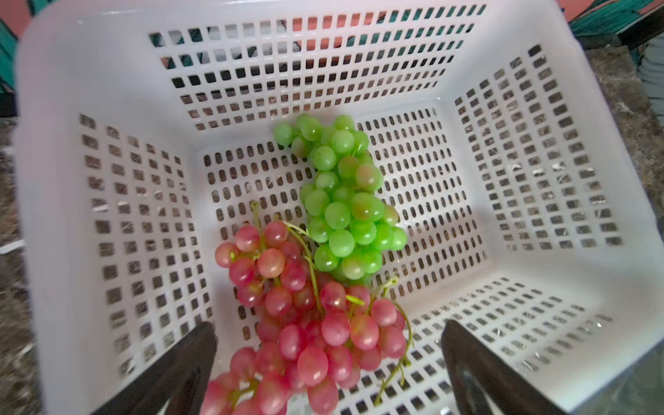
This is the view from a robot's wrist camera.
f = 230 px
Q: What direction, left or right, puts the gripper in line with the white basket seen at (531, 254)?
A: Right
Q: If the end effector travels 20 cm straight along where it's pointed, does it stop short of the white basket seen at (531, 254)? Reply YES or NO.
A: NO
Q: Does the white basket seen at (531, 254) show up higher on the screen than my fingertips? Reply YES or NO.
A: YES
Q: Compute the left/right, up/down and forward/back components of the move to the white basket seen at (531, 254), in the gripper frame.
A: Right 20.0 cm / down 5.8 cm / forward 11.8 cm
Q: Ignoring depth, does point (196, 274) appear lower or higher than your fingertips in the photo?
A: Higher
